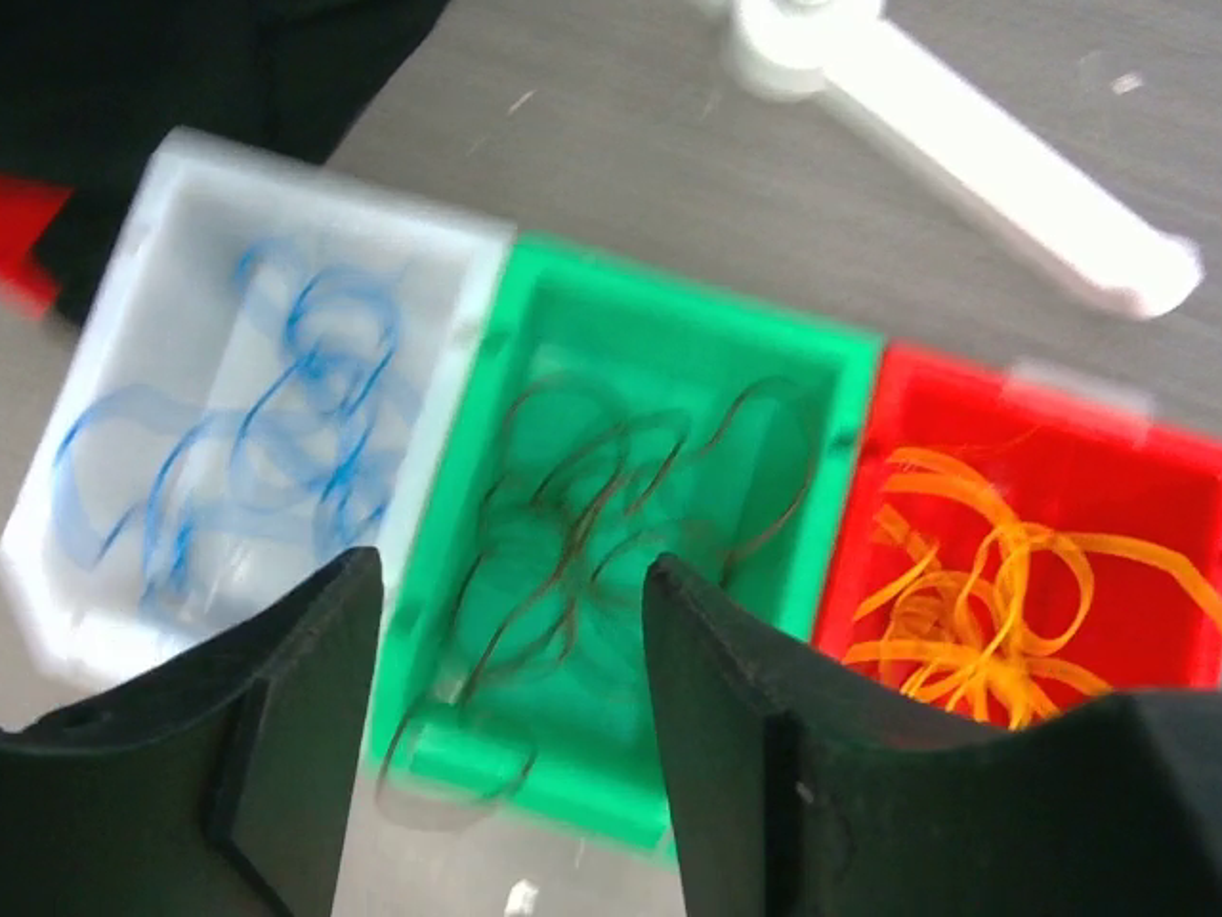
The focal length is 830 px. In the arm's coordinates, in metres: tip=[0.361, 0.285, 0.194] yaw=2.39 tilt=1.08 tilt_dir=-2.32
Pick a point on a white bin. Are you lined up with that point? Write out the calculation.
White bin: at (249, 486)
Going straight down, the gripper lands at: (519, 606)
Gap right in the image ≈ -0.106 m
Gap up in the image ≈ 0.047 m
Image right, in the arm's axes = (cos(yaw), sin(yaw)) = (cos(2.39), sin(2.39)) = (-0.731, 0.683)
Image up, in the arm's axes = (-sin(yaw), cos(yaw)) = (-0.683, -0.731)
Move = gap right · image right + gap up · image up = -0.106 · (-0.731, 0.683) + 0.047 · (-0.683, -0.731) = (0.045, -0.107) m
New position = tip + move = (0.361, 0.285) + (0.045, -0.107) = (0.406, 0.178) m
Distance to move = √(0.045² + (-0.107)²) = 0.116 m
Lined up (within 0.02 m)? 0.116 ≥ 0.02, so no
